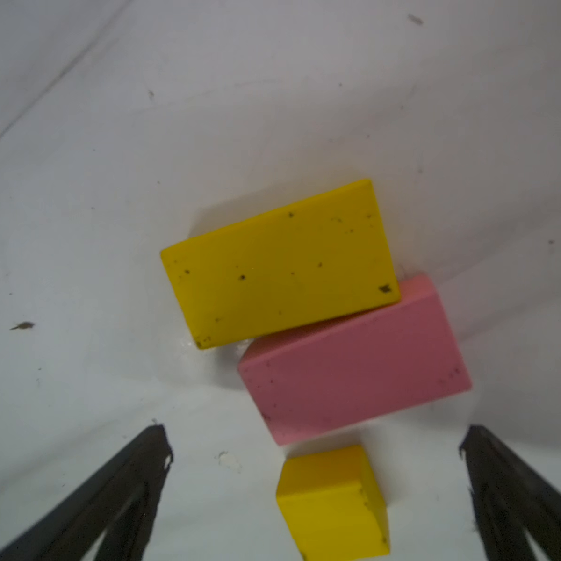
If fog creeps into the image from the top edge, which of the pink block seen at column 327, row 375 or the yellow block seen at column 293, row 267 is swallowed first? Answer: the yellow block
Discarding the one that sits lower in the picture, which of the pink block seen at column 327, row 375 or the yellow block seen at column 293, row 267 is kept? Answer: the yellow block
